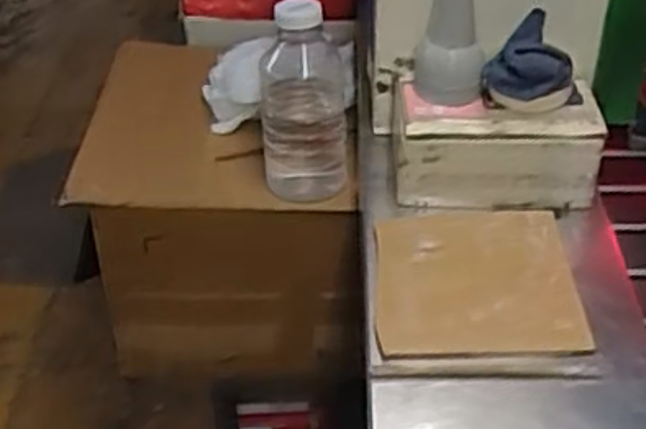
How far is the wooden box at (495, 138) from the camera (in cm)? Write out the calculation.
Edge pixels: (389, 134), (606, 134)
Physical span ≈ 21.8 cm
Span in pixels = 606 − 389 = 217 px
Focal length ≈ 940 px
Depth = focal length × physical span ÷ span in pixels = 940 × 21.8 ÷ 217 = 94.4 cm
